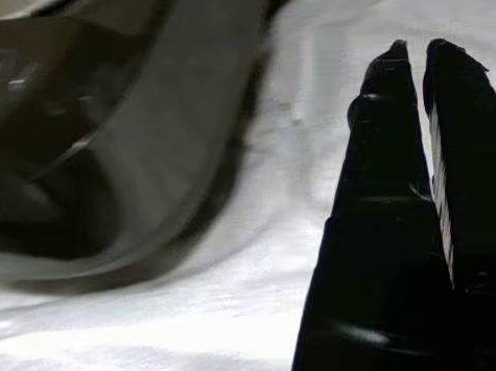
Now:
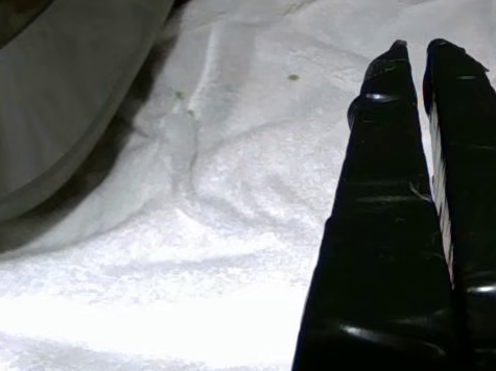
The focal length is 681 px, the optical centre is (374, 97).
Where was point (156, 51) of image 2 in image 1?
[257, 67]
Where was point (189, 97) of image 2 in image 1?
[294, 106]
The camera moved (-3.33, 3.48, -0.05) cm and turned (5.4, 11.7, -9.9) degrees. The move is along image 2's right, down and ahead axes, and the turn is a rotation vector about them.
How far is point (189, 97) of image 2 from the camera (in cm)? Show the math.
Match in image 1: (294, 106)
Lens distortion: small
Corrected for the turn = (294, 106) rotated by (-5.4, -11.7, 9.9) degrees = (141, 145)
Parallax in x = 141 - 189 = -48 px
Pixels from centre = 141 - 374 = -233 px
Depth = (focal length * move right - pixels from centre * move ahead) / parallax = (681 * (-3.33) - (-233) * (-0.05)) / (-48) = (-2267.73 - 11.65) / (-48) = -2279.38 / (-48) = 47.5 cm
